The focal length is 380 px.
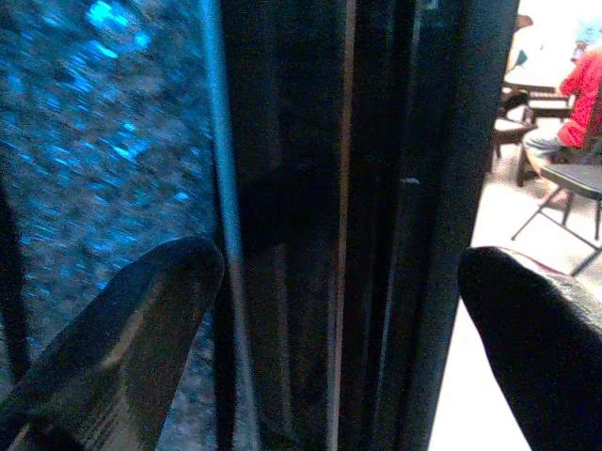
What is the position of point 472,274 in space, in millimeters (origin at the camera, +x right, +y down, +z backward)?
(44, 13, -95)

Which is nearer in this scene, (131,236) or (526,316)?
(526,316)

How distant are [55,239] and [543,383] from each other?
11.3 cm

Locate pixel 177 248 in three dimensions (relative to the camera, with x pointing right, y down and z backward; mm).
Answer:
(-27, 5, -82)

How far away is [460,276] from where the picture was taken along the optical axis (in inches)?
3.99

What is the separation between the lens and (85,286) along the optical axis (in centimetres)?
10.2

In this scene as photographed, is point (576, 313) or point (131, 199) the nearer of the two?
point (576, 313)

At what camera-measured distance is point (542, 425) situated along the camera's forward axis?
68 mm

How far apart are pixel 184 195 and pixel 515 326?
82mm

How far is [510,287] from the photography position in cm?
8.1

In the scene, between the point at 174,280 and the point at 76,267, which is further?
the point at 76,267

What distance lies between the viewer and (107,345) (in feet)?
0.19

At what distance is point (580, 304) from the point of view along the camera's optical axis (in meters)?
0.07

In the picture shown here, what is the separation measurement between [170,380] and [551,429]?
0.07m

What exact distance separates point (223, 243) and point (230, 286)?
0.01 m

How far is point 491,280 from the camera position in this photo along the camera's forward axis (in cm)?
8.8

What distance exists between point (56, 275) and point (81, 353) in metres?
0.06

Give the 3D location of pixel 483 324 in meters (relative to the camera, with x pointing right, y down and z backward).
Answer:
(0.044, 0.024, -0.090)

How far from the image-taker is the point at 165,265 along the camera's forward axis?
2.89 inches

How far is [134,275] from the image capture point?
0.230 ft

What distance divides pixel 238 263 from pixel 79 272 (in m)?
0.04
